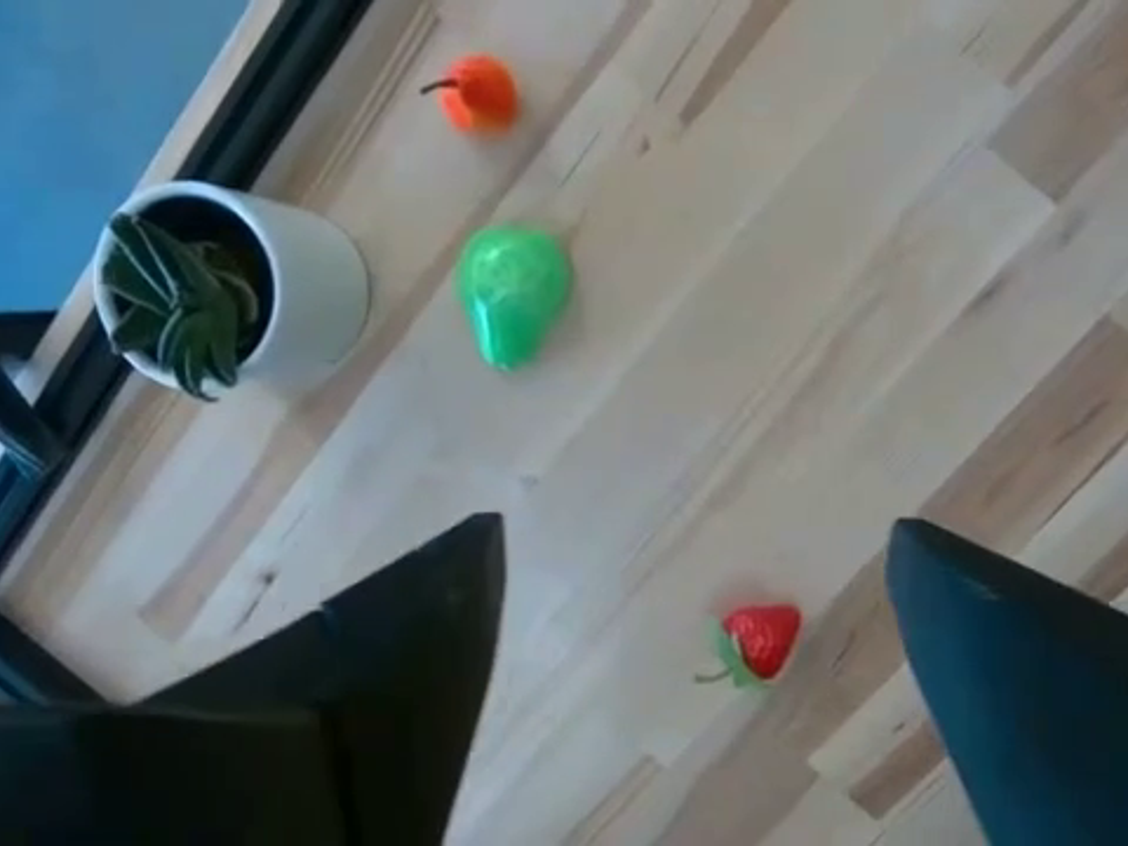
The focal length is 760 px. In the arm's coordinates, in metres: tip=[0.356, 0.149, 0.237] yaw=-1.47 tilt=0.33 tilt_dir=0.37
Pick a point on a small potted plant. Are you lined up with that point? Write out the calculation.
Small potted plant: pixel (231, 283)
Where the gripper would land: (697, 456)
Gap right in the picture ≈ -0.170 m
Gap up in the picture ≈ 0.067 m
Picture right, in the arm's axes = (cos(yaw), sin(yaw)) = (cos(-1.47), sin(-1.47)) = (0.101, -0.995)
Picture up, in the arm's axes = (-sin(yaw), cos(yaw)) = (0.995, 0.101)
Move = gap right × picture right + gap up × picture up = -0.170 × (0.101, -0.995) + 0.067 × (0.995, 0.101) = (0.049, 0.176) m
New position = tip + move = (0.356, 0.149) + (0.049, 0.176) = (0.405, 0.325) m
Distance to move = √(0.049² + 0.176²) = 0.183 m
Lined up (within 0.02 m)? 0.183 ≥ 0.02, so no
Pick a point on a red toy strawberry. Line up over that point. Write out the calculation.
Red toy strawberry: pixel (753, 633)
Where the gripper would land: (697, 456)
Gap right in the picture ≈ 0.023 m
Gap up in the picture ≈ -0.074 m
Picture right, in the arm's axes = (cos(yaw), sin(yaw)) = (cos(-1.47), sin(-1.47)) = (0.101, -0.995)
Picture up, in the arm's axes = (-sin(yaw), cos(yaw)) = (0.995, 0.101)
Move = gap right × picture right + gap up × picture up = 0.023 × (0.101, -0.995) + (-0.074) × (0.995, 0.101) = (-0.071, -0.030) m
New position = tip + move = (0.356, 0.149) + (-0.071, -0.030) = (0.285, 0.119) m
Distance to move = √((-0.071)² + (-0.030)²) = 0.077 m
Already lined up (within 0.02 m)? 0.077 ≥ 0.02, so no
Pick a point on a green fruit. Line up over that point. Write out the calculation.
Green fruit: pixel (513, 273)
Where the gripper would land: (697, 456)
Gap right in the picture ≈ -0.077 m
Gap up in the picture ≈ 0.077 m
Picture right, in the arm's axes = (cos(yaw), sin(yaw)) = (cos(-1.47), sin(-1.47)) = (0.101, -0.995)
Picture up, in the arm's axes = (-sin(yaw), cos(yaw)) = (0.995, 0.101)
Move = gap right × picture right + gap up × picture up = -0.077 × (0.101, -0.995) + 0.077 × (0.995, 0.101) = (0.069, 0.084) m
New position = tip + move = (0.356, 0.149) + (0.069, 0.084) = (0.425, 0.233) m
Distance to move = √(0.069² + 0.084²) = 0.109 m
Already lined up (within 0.02 m)? 0.109 ≥ 0.02, so no
